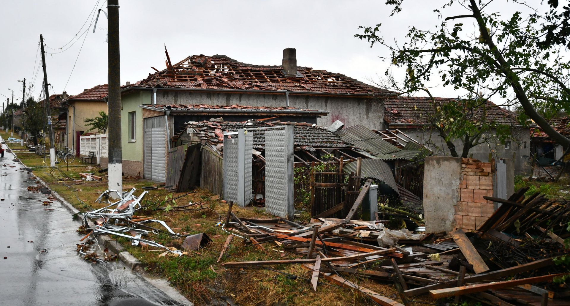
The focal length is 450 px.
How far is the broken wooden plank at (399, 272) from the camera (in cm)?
513.7
